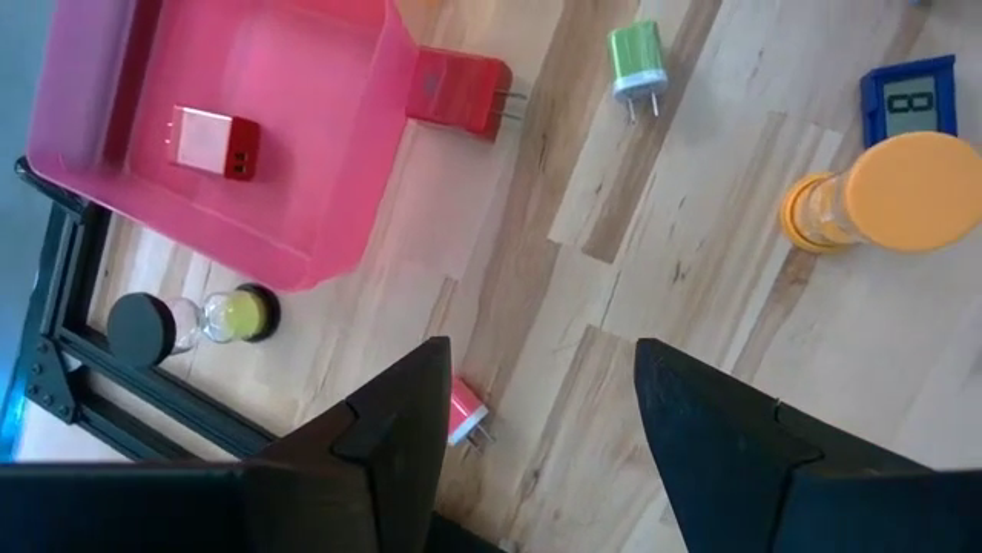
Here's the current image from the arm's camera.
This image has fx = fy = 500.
If the image were displayed upside down on a monitor, which of the orange sand timer or the green plug @ (637,57) would a viewer see further down the screen? Answer: the green plug
In a photo editor, should I drag the green plug @ (637,57) right or left to bring it horizontally closer to the small pink plug @ (465,415)? Answer: left
After rotating the image a quarter turn to the right, would the small pink plug @ (465,415) sit below or above the orange sand timer? Answer: above
Were the wrist camera rolled upside down about its lens axis, would the green plug @ (637,57) show up to the left or right of the red plug block @ (458,92)? Answer: left
In a camera coordinate system whose z axis points into the scene, would the orange sand timer sit at a lower z than the small pink plug @ (465,415)? Answer: yes
From the camera's perspective, if the gripper moves sideways to knock the orange sand timer aside, is the gripper side closest to the orange sand timer its right or left? Answer: right
